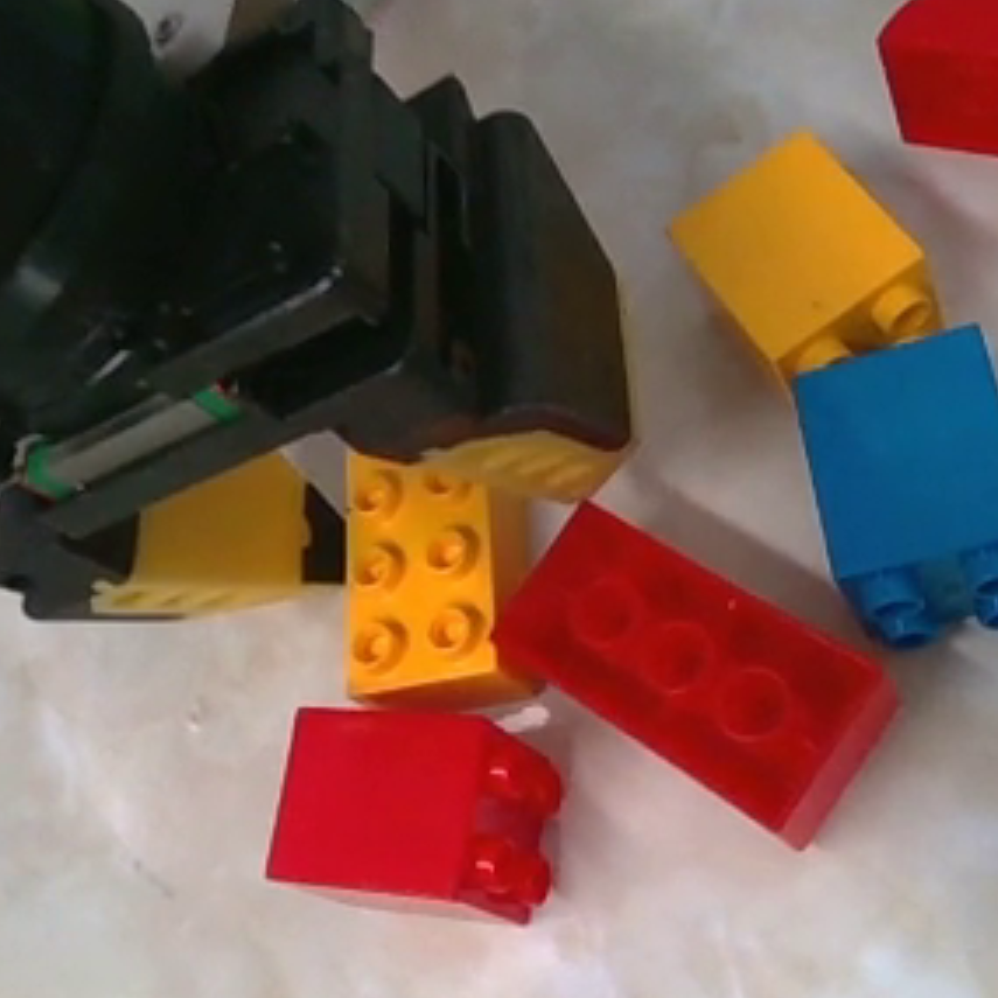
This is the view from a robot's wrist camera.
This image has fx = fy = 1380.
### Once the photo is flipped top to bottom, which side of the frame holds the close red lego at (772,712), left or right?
right

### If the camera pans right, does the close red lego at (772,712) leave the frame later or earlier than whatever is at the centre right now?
later

